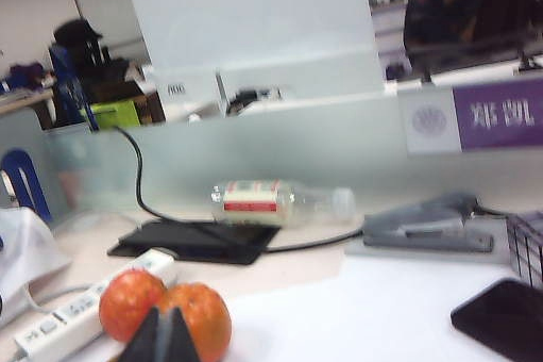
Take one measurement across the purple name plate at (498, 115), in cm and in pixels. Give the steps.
Actual span ~ 7.3 cm
Edges: (498, 83), (501, 146)
Span in pixels = sqrt((501 - 498)**2 + (146 - 83)**2) = 63 px
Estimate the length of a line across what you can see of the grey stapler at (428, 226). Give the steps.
Actual span ~ 5.3 cm
Edges: (428, 201), (428, 248)
Span in pixels = 248 - 201 = 47 px
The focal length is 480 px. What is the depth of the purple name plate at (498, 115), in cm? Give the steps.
Depth = focal length * actual span / span in pixels = 480 * 7.3 / 63 = 55.6 cm
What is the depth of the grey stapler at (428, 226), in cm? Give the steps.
Depth = focal length * actual span / span in pixels = 480 * 5.3 / 47 = 54.1 cm
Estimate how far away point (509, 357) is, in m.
0.376
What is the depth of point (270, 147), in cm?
71.7
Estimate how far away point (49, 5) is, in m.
4.609
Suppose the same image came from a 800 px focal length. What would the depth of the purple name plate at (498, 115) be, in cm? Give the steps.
Depth = focal length * actual span / span in pixels = 800 * 7.3 / 63 = 92.7 cm
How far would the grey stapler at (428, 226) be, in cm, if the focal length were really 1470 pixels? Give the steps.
Depth = focal length * actual span / span in pixels = 1470 * 5.3 / 47 = 165.8 cm
